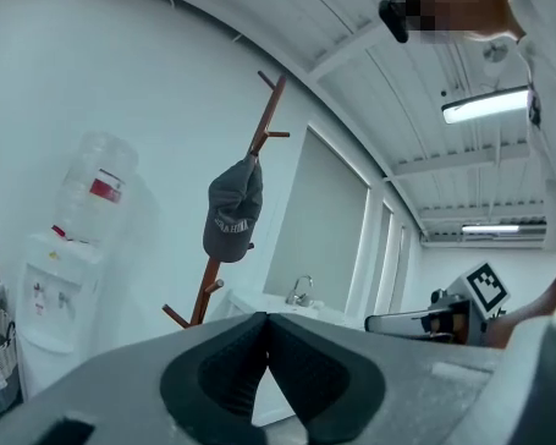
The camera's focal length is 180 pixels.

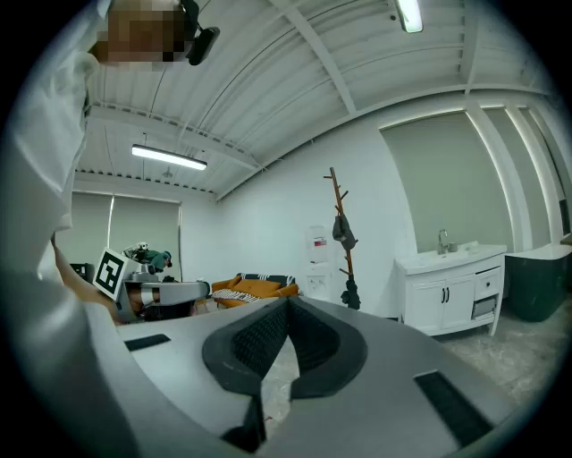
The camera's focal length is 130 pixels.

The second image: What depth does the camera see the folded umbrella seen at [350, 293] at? roughly 92 cm
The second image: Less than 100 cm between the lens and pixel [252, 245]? no
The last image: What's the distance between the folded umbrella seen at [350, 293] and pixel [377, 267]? roughly 74 cm
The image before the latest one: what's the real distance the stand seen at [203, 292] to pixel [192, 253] roughly 68 cm
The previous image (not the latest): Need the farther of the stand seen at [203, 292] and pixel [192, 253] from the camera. pixel [192, 253]
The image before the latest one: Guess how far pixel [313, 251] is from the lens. roughly 188 cm
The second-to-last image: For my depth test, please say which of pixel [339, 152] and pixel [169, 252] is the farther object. pixel [339, 152]
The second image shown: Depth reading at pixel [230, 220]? roughly 339 cm
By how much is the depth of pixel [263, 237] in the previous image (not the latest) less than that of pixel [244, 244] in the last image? 161 cm
